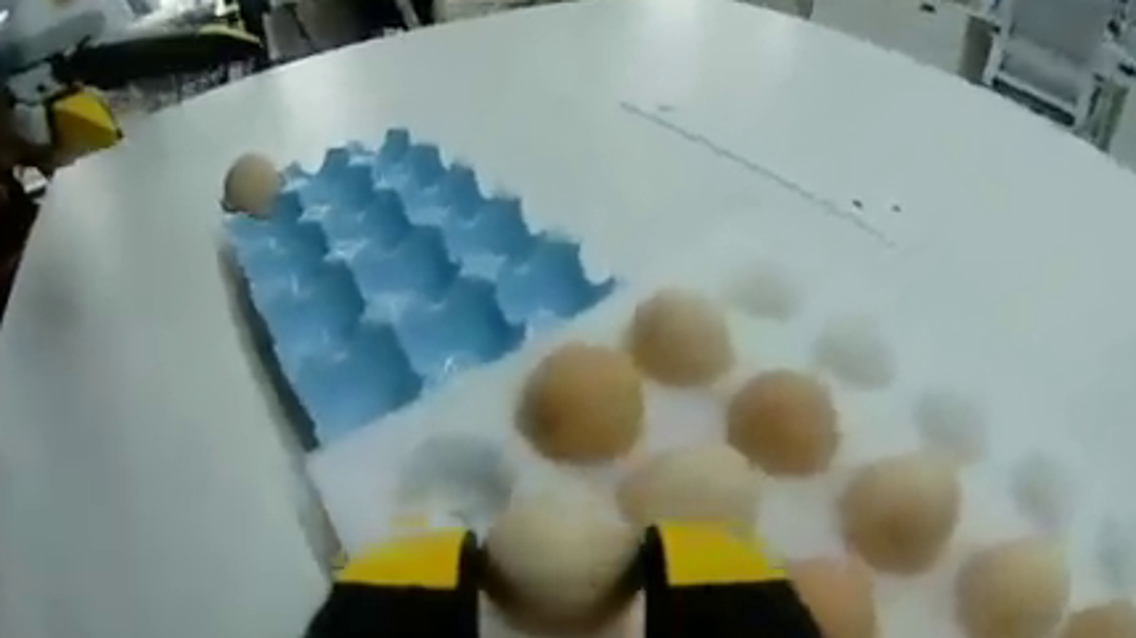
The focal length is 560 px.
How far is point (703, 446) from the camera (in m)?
0.155
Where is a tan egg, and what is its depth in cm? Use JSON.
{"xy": [583, 398], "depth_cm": 17.0}
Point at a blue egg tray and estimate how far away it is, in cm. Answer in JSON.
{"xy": [393, 276], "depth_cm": 25.8}
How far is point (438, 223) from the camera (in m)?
0.266
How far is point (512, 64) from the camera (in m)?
0.597
